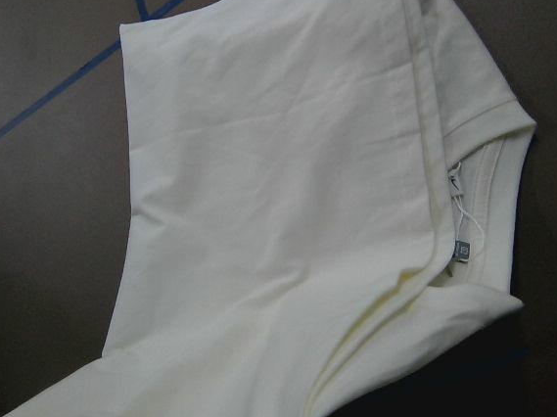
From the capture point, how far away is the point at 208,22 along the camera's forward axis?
42.4cm

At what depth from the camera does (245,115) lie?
1.321 ft

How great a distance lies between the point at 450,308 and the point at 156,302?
28.0cm

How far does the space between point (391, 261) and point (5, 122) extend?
50.4 cm

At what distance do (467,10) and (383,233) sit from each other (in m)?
0.172

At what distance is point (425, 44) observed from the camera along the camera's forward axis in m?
0.336

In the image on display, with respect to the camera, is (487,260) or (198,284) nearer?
(487,260)

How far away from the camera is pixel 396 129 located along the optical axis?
1.124 feet

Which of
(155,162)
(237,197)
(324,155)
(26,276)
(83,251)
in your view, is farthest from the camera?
(26,276)

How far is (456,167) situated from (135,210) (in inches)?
11.87

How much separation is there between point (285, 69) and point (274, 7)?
5.7cm

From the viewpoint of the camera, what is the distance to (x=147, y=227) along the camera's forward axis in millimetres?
443

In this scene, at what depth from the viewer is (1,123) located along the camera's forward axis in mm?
567

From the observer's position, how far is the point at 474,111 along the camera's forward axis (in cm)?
31.8

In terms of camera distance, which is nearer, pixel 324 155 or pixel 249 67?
pixel 324 155

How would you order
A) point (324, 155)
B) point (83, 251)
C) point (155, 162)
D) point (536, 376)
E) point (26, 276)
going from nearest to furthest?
point (536, 376)
point (324, 155)
point (155, 162)
point (83, 251)
point (26, 276)

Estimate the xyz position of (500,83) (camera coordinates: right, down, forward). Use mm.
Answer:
(152, -86, 311)

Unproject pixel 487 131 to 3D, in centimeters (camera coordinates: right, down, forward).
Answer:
(14.4, -5.3, 31.3)

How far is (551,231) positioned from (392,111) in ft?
0.448

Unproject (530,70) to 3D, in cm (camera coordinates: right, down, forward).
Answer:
(17.0, -9.3, 30.6)

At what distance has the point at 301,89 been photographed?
1.245ft

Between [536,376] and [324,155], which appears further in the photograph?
[324,155]

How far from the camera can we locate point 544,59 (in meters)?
0.302
